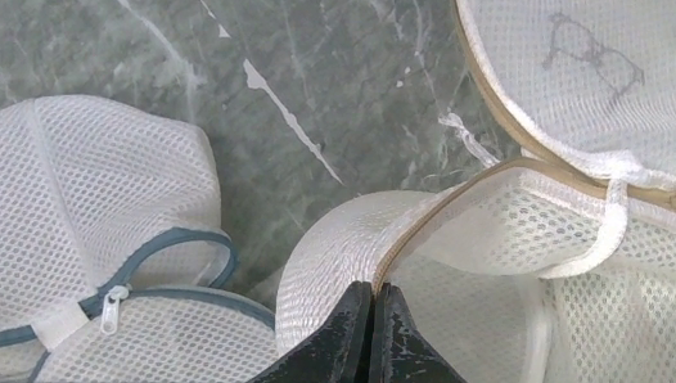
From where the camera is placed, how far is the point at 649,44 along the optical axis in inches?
10.36

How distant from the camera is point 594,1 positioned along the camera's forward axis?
263 mm

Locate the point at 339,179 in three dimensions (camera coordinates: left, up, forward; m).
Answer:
(-0.002, 0.007, 0.345)

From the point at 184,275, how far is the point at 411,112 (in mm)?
167

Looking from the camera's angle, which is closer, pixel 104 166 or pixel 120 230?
pixel 120 230

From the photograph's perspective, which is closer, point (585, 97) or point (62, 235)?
point (585, 97)

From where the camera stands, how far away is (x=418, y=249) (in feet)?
0.557

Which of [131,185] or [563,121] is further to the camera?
[131,185]

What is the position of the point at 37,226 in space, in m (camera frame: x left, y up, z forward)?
(0.155, -0.019, 0.307)

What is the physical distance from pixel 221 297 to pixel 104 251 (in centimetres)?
6.1

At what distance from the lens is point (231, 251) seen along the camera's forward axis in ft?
0.965

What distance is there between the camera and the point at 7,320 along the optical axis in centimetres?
29.4

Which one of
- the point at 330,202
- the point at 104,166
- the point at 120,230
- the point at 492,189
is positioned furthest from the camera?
the point at 330,202

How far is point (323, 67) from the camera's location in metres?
0.362

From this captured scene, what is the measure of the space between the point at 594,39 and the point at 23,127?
29.5 cm

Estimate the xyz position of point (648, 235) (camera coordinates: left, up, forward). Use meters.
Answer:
(-0.121, -0.017, 0.203)

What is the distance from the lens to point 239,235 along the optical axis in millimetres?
338

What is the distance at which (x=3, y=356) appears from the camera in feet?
0.961

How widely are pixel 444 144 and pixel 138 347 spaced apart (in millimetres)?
210

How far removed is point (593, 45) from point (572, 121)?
0.164ft

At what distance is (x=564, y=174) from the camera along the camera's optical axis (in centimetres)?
19.8

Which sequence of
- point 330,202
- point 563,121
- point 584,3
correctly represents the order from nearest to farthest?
point 563,121, point 584,3, point 330,202

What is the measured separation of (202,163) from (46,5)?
0.571ft
